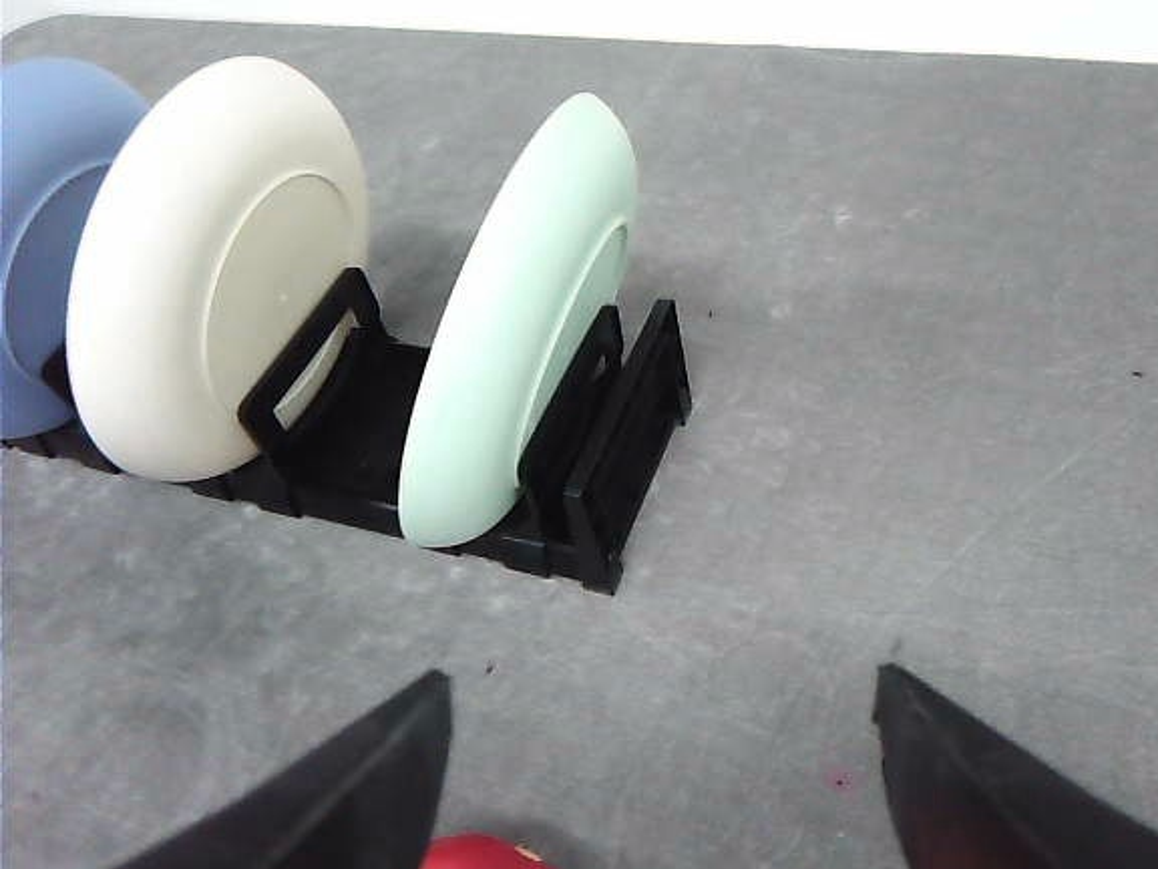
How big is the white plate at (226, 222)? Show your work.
Actual span ≈ 18.3 cm
Opposite edges: (102, 451), (312, 84)
Apparent span = sqrt((312 - 102)^2 + (451 - 84)^2) = 423 px
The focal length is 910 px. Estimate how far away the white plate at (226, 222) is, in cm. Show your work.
Depth = focal length * actual span / apparent span = 910 * 18.3 / 423 = 39.4 cm
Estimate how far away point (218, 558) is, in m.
0.468
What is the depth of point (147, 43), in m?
0.840
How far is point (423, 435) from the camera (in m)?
0.308
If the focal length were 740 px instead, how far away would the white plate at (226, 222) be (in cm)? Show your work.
Depth = focal length * actual span / apparent span = 740 * 18.3 / 423 = 32.0 cm
